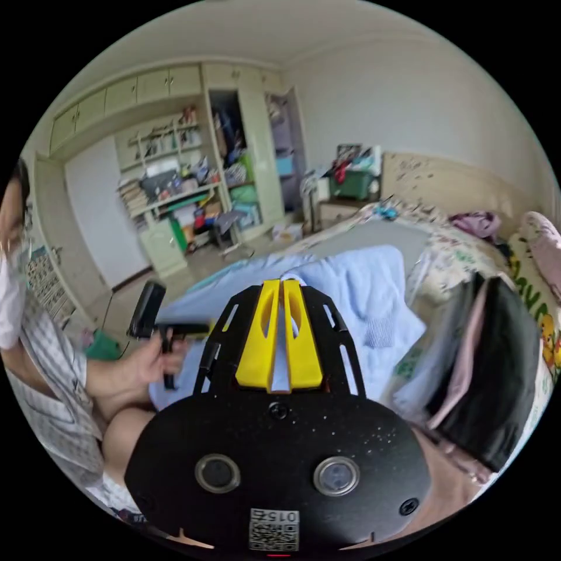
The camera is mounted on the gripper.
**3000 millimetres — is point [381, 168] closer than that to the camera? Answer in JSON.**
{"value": true}

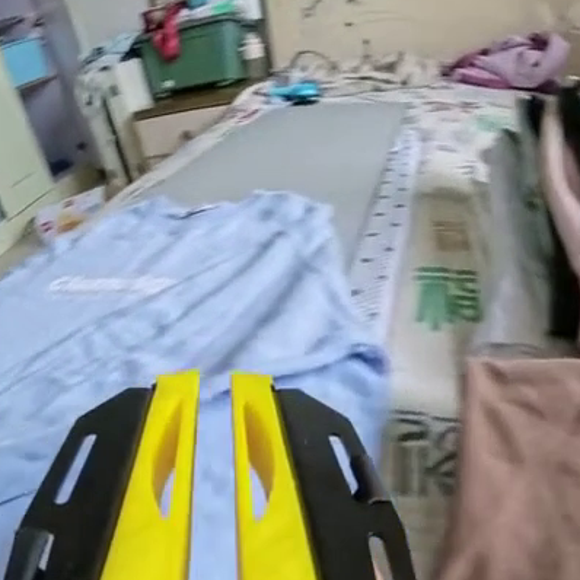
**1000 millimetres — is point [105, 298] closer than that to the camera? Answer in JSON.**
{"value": true}

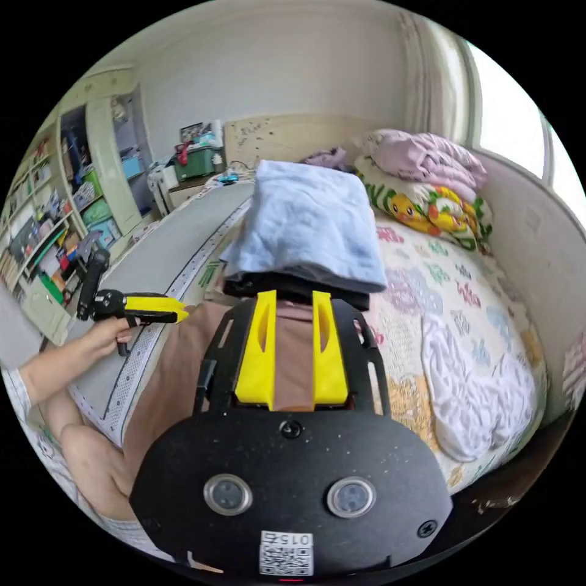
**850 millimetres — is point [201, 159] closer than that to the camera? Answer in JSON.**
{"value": false}

